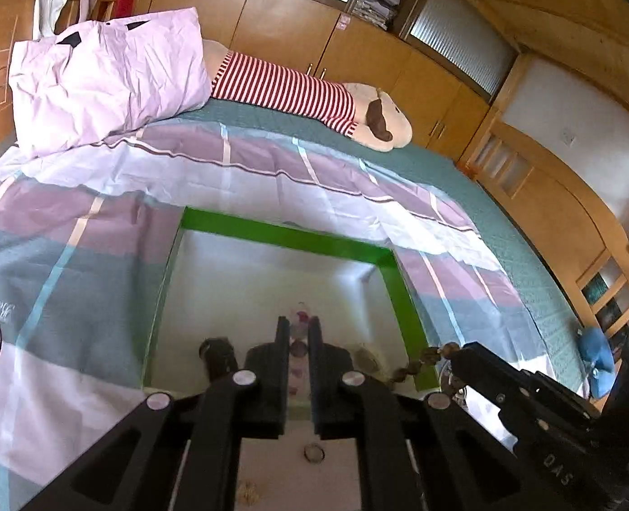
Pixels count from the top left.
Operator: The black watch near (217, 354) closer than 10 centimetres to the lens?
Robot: No.
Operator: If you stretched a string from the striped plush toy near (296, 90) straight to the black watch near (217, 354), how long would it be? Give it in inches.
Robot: 36.0 inches.
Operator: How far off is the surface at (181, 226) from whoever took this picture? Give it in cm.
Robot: 27.0 centimetres.
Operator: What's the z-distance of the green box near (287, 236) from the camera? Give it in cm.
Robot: 33.3 centimetres.
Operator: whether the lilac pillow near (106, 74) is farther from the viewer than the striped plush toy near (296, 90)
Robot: No.
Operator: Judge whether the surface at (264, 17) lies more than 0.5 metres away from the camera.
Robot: Yes.
